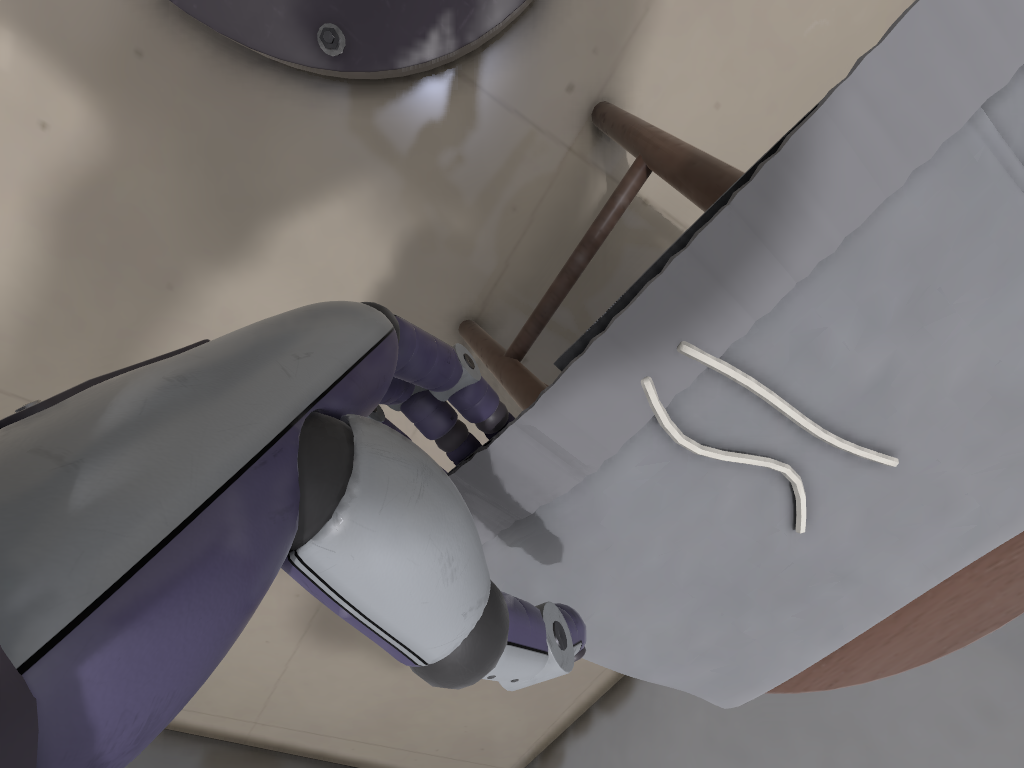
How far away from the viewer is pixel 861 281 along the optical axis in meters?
0.16

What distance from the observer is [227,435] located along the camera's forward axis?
62 mm

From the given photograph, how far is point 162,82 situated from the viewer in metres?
0.48

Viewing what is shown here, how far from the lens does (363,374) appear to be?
10.1cm

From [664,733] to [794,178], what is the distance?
106.3 cm

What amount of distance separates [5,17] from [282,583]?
0.80 m

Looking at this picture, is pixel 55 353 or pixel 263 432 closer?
pixel 263 432

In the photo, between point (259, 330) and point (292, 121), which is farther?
point (292, 121)

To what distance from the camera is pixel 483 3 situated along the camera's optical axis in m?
0.44

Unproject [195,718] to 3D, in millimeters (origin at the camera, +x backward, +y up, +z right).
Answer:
(-940, -688, -651)

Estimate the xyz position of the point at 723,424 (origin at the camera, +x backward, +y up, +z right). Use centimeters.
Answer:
(-17.7, -1.6, 8.2)

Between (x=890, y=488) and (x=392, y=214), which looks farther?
(x=392, y=214)

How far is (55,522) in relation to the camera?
45 millimetres

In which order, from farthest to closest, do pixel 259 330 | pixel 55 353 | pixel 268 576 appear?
1. pixel 55 353
2. pixel 259 330
3. pixel 268 576

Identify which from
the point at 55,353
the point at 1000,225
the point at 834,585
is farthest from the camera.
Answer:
the point at 55,353

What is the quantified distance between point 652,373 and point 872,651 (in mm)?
267

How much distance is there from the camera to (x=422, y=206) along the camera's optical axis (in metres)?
0.56

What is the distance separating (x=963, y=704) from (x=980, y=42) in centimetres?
78.6

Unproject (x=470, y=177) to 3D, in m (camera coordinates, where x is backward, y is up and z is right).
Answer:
(-0.550, 0.248, -0.050)

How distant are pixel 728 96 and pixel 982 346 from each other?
0.50 meters

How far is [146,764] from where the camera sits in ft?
2.91

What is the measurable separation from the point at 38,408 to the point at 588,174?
0.59m

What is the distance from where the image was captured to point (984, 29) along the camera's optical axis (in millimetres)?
127
